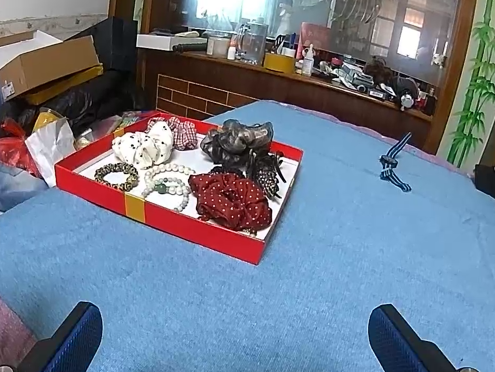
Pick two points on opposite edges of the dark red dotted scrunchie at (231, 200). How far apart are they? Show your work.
Physical size ≈ 8.2 cm
Edges: (194, 196), (269, 207)
Size in pixels = √((269 - 194)² + (207 - 196)²) = 76 px
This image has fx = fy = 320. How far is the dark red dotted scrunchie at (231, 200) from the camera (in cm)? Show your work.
Depth = focal length × physical size / size in pixels = 320 × 8.2 / 76 = 34.5 cm
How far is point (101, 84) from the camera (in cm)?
110.2
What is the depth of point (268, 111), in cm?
81.3
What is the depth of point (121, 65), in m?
1.278
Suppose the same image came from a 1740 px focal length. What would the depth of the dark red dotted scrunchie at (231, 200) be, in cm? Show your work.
Depth = focal length × physical size / size in pixels = 1740 × 8.2 / 76 = 187.7 cm
